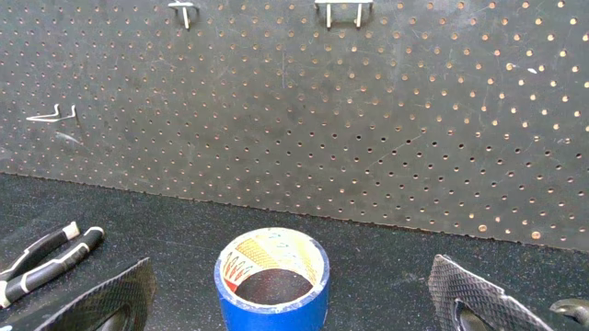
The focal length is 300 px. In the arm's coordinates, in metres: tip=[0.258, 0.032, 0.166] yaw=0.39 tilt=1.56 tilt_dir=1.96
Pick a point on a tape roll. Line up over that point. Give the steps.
Tape roll: at (273, 277)
Where the gripper would land: below the picture
Gap right in the picture ≈ -0.021 m
Gap up in the picture ≈ 0.132 m
Picture right, in the arm's axes = (cos(yaw), sin(yaw)) = (cos(0.39), sin(0.39)) = (0.925, 0.380)
Picture up, in the arm's axes = (-sin(yaw), cos(yaw)) = (-0.380, 0.925)
Move = gap right × picture right + gap up × picture up = -0.021 × (0.925, 0.380) + 0.132 × (-0.380, 0.925) = (-0.070, 0.114) m
Target = tip + move = (0.258, 0.032) + (-0.070, 0.114) = (0.188, 0.146) m
Distance to move = √((-0.070)² + 0.114²) = 0.134 m
Lined up already (within 0.02 m)? 0.134 ≥ 0.02, so no
